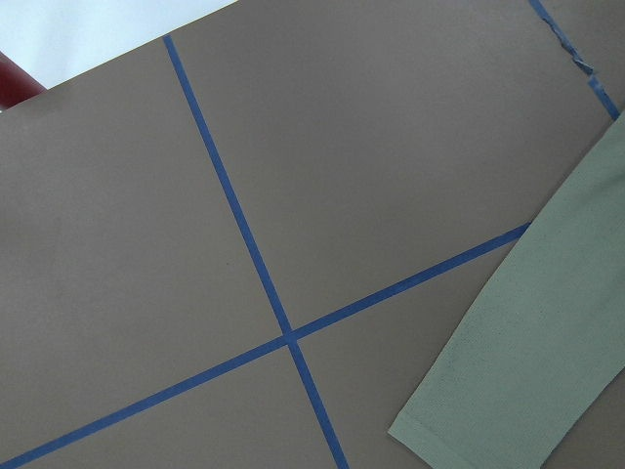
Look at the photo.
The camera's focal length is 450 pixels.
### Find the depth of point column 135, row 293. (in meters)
0.483 m

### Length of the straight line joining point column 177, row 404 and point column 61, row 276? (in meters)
0.194 m

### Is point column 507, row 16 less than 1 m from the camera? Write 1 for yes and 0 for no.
1

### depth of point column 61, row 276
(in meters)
0.498 m

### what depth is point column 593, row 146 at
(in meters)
0.464 m

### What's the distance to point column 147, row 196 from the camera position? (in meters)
0.509 m

